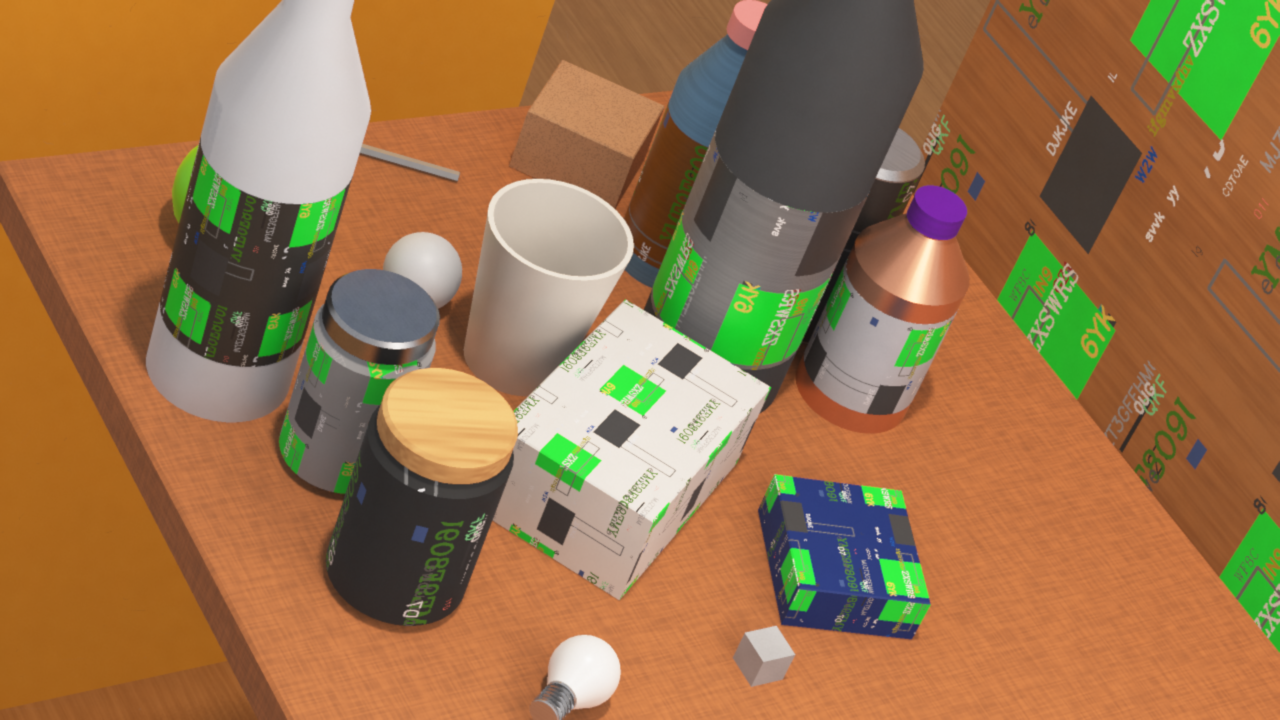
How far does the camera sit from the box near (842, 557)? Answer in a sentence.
From the viewpoint of this photo, the box near (842, 557) is 1.44 meters away.
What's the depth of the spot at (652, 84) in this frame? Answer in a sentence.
The spot at (652, 84) sits 3.37 meters from the camera.
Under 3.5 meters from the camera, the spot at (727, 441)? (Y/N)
Y
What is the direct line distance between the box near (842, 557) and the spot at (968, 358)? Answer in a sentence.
The distance separating the box near (842, 557) and the spot at (968, 358) is roughly 0.24 meters.
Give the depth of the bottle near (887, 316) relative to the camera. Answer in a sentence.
Relative to the camera, the bottle near (887, 316) sits at a depth of 1.51 meters.
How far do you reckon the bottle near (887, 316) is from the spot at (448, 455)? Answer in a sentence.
The bottle near (887, 316) and the spot at (448, 455) are 0.33 meters apart.
